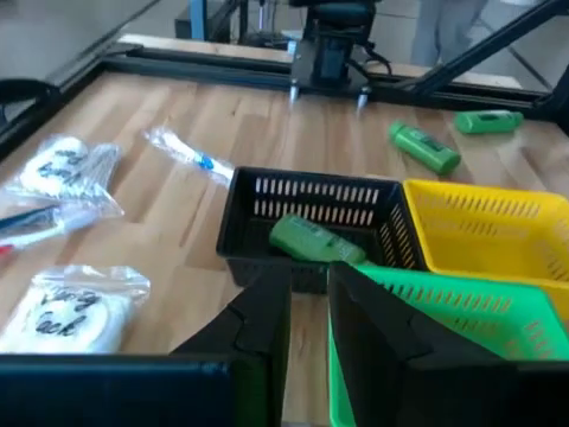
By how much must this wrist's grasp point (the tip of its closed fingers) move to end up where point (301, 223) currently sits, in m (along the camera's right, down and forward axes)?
(0.007, -0.012, 0.233)

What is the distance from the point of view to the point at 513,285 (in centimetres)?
26.8

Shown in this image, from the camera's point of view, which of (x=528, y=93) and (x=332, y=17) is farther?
(x=528, y=93)

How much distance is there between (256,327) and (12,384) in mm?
39

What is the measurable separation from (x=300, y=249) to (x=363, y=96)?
1.130 feet

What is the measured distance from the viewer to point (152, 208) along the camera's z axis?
37.9cm

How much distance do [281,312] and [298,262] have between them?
0.695ft

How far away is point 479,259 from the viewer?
363 millimetres

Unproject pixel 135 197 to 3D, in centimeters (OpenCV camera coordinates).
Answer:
(-15.2, -1.6, 38.9)

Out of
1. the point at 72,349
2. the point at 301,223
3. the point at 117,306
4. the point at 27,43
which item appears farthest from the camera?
the point at 27,43

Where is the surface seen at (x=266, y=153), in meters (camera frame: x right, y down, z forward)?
(-0.023, -0.073, 0.469)

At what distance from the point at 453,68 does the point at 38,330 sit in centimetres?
59.3

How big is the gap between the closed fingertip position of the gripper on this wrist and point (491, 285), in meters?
0.209

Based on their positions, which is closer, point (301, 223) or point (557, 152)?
point (301, 223)

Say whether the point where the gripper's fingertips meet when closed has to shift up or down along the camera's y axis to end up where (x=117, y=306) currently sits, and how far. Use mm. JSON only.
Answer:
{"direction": "down", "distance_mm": 45}

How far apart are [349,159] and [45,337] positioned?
36.1cm

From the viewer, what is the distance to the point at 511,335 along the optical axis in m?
0.279

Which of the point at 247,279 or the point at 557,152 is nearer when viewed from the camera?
the point at 247,279

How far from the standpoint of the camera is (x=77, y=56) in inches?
99.20

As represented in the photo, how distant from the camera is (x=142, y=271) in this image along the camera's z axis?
32.2cm

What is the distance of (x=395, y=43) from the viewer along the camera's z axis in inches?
110.94

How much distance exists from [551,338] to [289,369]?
0.562 ft

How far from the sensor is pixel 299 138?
50.5 centimetres

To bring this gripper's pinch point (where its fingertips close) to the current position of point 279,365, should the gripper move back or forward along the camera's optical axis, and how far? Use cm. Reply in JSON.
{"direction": "back", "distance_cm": 4.2}

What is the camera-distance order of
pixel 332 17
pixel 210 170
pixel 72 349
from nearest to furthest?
pixel 72 349
pixel 210 170
pixel 332 17

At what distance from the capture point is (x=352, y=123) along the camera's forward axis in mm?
545

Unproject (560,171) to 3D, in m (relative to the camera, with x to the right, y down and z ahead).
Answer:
(0.351, -0.054, 0.497)
